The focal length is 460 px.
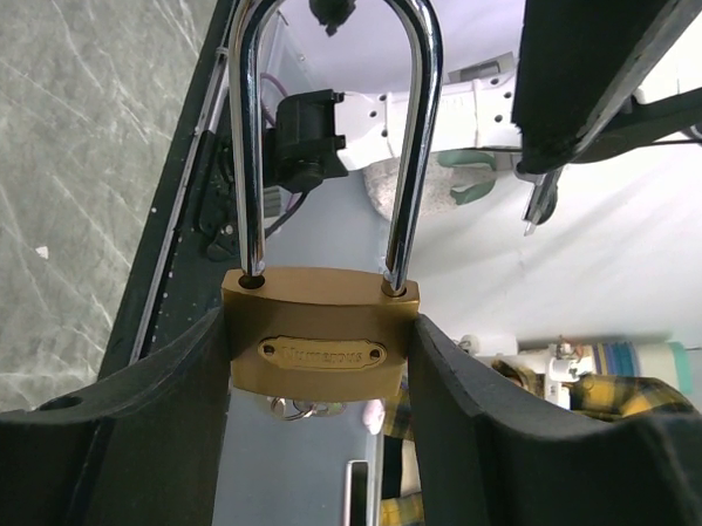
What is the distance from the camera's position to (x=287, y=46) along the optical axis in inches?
26.92

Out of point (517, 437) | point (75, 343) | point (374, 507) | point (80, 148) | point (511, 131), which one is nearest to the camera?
point (517, 437)

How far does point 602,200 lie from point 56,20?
1.196m

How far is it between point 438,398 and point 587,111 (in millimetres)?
64

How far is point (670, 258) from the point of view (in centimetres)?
140.7

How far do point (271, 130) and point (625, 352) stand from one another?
7.016ft

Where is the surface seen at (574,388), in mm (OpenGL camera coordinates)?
(525, -294, -1074)

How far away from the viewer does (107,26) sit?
1.293 ft

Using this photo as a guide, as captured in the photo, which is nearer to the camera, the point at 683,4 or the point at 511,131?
the point at 683,4

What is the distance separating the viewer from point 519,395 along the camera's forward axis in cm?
8.3

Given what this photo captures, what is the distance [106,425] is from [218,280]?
17.26 inches

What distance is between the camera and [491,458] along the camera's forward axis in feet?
0.209

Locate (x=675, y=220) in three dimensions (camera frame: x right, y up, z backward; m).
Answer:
(0.867, 0.113, -1.226)

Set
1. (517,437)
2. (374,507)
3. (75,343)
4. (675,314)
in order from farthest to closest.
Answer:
(675,314)
(374,507)
(75,343)
(517,437)

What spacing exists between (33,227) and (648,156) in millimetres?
1142

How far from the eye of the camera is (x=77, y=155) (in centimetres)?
35.5

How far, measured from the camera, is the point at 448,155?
84.7 centimetres

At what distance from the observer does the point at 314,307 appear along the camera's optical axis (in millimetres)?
127

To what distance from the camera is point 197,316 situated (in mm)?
451

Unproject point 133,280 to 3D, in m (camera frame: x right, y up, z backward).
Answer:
(-0.188, -0.015, -0.392)

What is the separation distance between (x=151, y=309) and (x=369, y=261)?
0.542 meters

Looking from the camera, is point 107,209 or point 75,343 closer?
point 75,343

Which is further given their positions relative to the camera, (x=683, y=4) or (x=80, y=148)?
(x=80, y=148)
